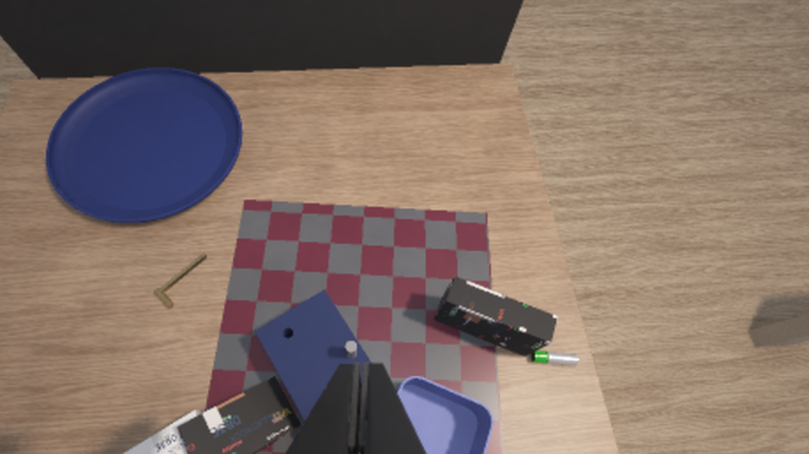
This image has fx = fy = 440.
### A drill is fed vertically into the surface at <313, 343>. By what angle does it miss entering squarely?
0 degrees

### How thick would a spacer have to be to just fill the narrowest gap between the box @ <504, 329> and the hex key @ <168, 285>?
0.290 m

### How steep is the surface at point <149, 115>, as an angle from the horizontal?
0 degrees

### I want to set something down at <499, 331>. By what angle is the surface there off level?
89 degrees

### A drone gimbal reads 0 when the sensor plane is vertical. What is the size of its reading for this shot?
63 degrees

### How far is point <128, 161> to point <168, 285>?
0.199 m

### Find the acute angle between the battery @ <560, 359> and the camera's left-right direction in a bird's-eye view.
3 degrees

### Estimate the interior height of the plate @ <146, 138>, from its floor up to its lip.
0.017 m

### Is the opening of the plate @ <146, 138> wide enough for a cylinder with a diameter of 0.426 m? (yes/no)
no

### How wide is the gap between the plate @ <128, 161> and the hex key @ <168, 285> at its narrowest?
0.061 m

